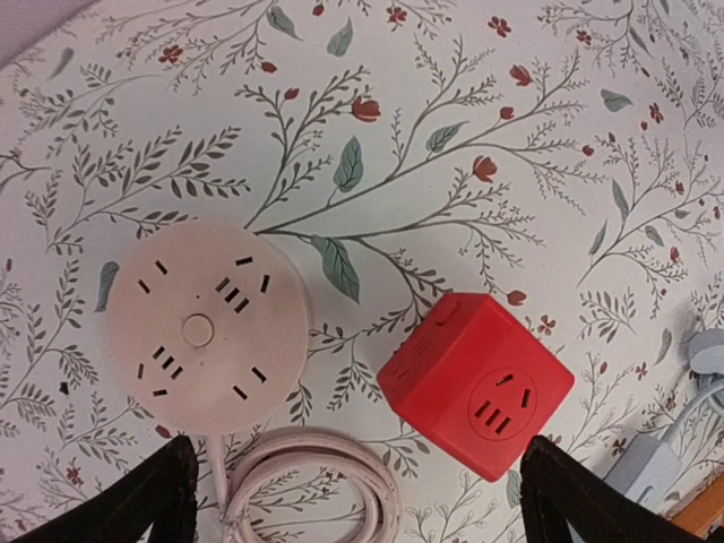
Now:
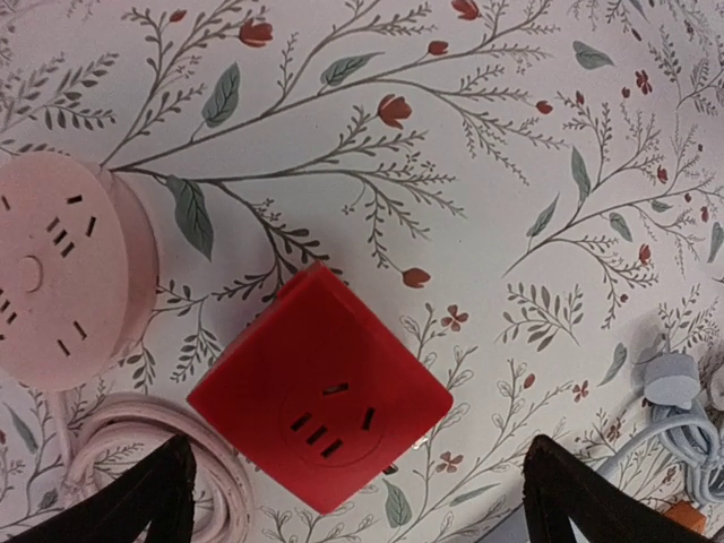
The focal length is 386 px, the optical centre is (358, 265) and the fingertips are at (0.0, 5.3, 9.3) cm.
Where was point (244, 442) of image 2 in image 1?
[444, 432]
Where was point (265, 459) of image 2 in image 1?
[457, 443]
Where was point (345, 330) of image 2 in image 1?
[507, 337]
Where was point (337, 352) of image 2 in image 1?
[504, 353]
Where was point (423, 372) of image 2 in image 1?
[554, 360]
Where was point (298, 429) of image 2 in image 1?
[480, 415]
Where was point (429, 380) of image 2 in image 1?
[560, 366]
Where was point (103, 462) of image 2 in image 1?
[255, 495]
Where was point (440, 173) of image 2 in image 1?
[524, 215]
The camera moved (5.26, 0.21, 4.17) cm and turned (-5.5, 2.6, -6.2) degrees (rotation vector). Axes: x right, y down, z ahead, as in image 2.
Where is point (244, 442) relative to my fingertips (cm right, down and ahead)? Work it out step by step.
Same point in image 1: (444, 432)
Lens distortion: too large to triangulate
Depth by eye ≈ 10.2 cm
Right of the camera ≈ -3.3 cm
Down from the camera ≈ 5.2 cm
From the fingertips = (right, down, depth) - fingertips = (-3.3, 5.2, 10.2) - (0.0, 5.3, 9.3) = (-3.3, -0.1, 0.9) cm
Is that point where the fingertips would close? maybe
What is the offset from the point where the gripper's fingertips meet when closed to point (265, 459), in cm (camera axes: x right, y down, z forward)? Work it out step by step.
Same point in image 1: (457, 443)
Lens distortion: too large to triangulate
Depth by eye ≈ 10.3 cm
Right of the camera ≈ -2.8 cm
Down from the camera ≈ 5.8 cm
From the fingertips = (right, down, depth) - fingertips = (-2.8, 5.8, 10.3) - (0.0, 5.3, 9.3) = (-2.8, 0.5, 1.0) cm
Is that point where the fingertips would close? maybe
